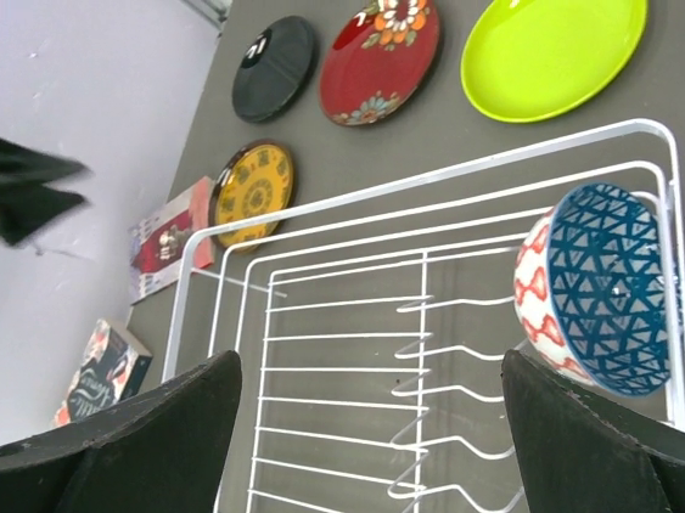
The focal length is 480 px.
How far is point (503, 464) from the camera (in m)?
0.349
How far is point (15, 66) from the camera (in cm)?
62.4
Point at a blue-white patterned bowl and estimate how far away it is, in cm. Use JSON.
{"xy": [590, 282], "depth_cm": 30.3}
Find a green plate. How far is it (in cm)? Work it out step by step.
Pixel: (538, 57)
Edges: (462, 61), (627, 61)
Span in pixels = 627 - 462 = 165 px
Physical span ≈ 14.3 cm
Distance = focal length · physical span / span in pixels = 480 · 14.3 / 165 = 41.6 cm
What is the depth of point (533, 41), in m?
0.411
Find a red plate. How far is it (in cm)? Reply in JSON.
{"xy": [381, 55], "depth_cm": 51.9}
